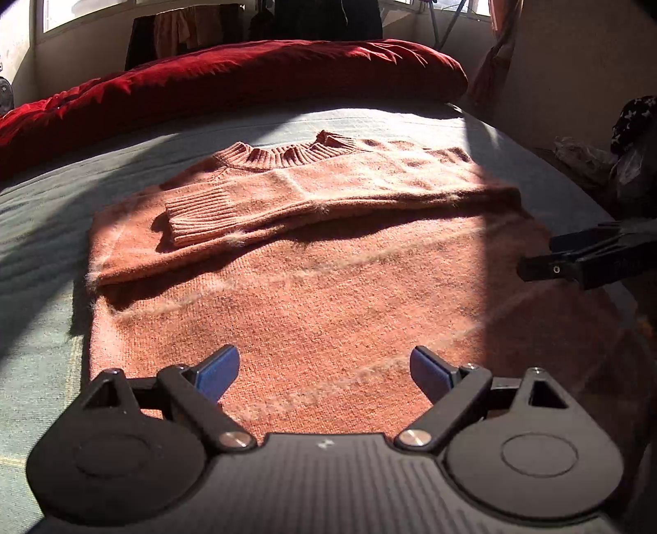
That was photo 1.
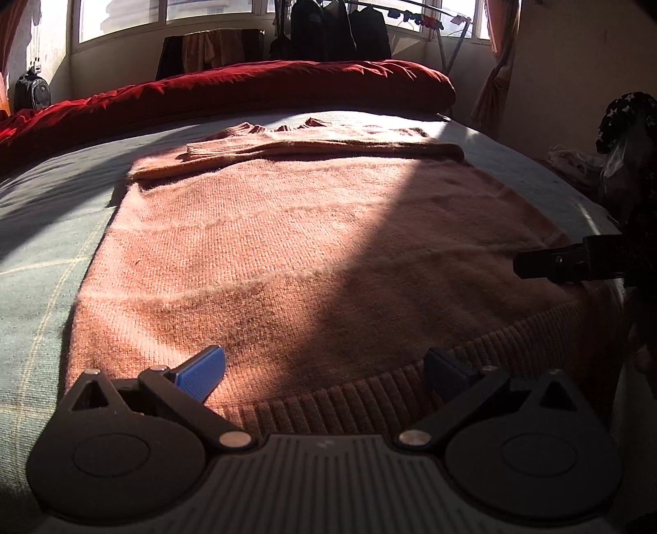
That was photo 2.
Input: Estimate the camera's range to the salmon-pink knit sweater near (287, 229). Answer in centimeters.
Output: 23.6 centimeters
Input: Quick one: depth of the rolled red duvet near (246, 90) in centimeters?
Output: 70.2 centimeters
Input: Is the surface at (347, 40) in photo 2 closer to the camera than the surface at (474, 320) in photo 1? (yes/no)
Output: no
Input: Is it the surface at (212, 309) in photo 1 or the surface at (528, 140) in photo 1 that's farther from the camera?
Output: the surface at (528, 140) in photo 1
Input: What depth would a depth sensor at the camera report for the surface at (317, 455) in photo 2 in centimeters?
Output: 5.6 centimeters
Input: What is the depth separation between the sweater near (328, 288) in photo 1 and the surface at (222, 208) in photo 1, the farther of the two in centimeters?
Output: 4.3 centimeters
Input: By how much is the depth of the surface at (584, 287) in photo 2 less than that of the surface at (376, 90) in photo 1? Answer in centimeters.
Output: 48.7 centimeters
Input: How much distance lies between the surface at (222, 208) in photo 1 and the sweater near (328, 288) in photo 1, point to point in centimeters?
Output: 12.5 centimeters
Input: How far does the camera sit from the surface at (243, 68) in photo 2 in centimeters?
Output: 78.5 centimeters
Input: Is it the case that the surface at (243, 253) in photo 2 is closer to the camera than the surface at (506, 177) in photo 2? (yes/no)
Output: yes
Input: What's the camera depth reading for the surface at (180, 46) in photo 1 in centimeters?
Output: 112.4 centimeters
